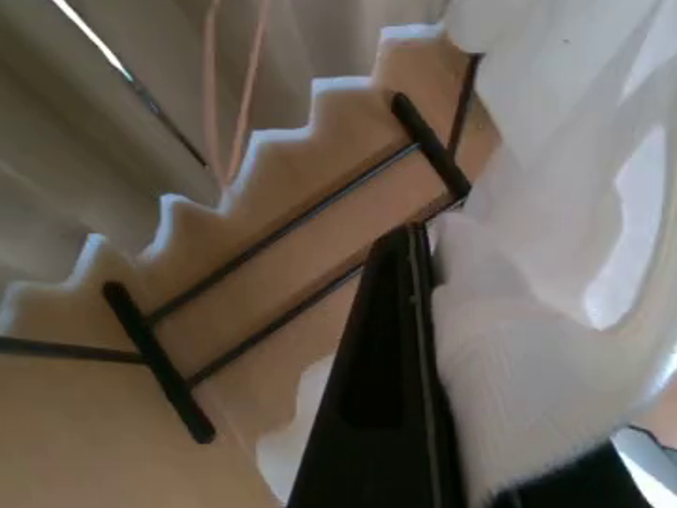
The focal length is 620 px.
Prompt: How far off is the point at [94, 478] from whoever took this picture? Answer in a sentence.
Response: The z-distance from the camera to the point at [94, 478] is 1.30 m.

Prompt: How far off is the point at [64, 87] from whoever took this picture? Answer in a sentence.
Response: The z-distance from the camera to the point at [64, 87] is 0.90 m.

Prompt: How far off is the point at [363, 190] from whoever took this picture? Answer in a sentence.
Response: The z-distance from the camera to the point at [363, 190] is 1.38 m.

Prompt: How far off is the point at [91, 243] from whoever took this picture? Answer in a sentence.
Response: The z-distance from the camera to the point at [91, 243] is 1.39 m.

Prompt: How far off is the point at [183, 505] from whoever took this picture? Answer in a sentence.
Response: The z-distance from the camera to the point at [183, 505] is 1.27 m.

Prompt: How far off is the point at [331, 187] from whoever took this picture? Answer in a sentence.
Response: The z-distance from the camera to the point at [331, 187] is 1.38 m.

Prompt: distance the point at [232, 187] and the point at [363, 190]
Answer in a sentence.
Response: The straight-line distance between the point at [232, 187] and the point at [363, 190] is 0.29 m.

